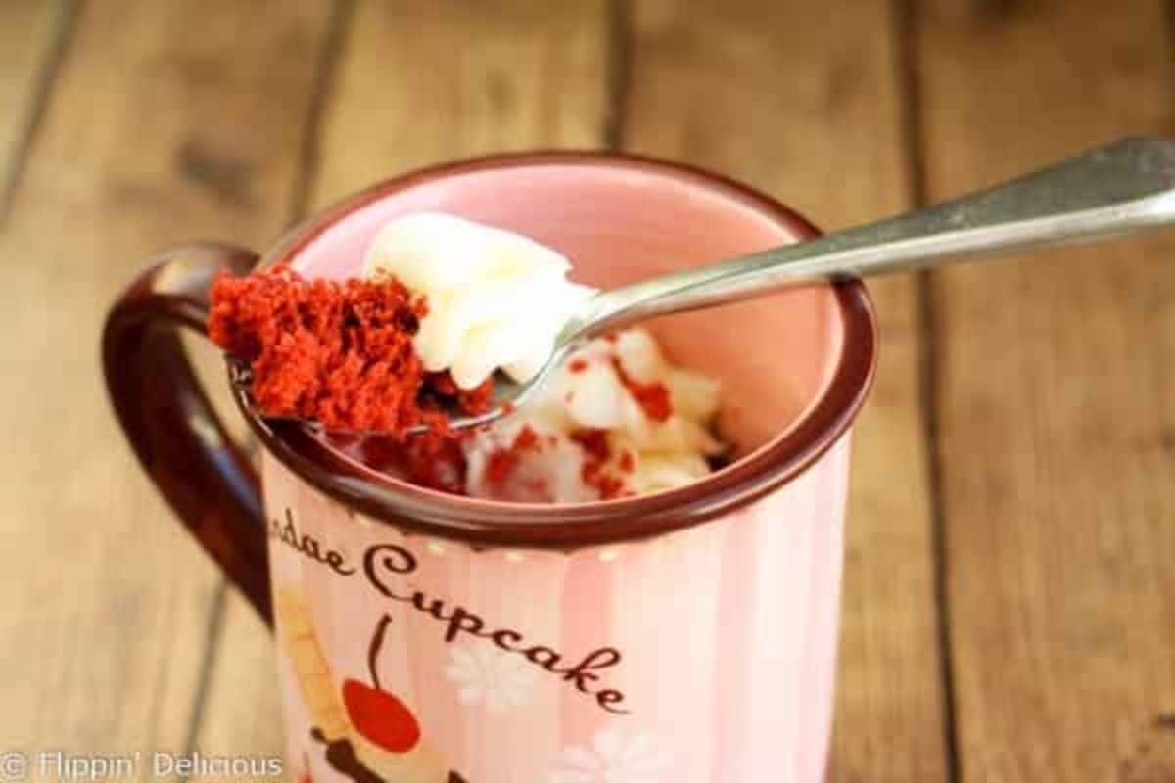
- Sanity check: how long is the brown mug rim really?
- 3.2 inches.
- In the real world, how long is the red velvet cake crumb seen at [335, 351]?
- 1.6 inches.
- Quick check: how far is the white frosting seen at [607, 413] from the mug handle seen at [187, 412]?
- 2.7 inches.
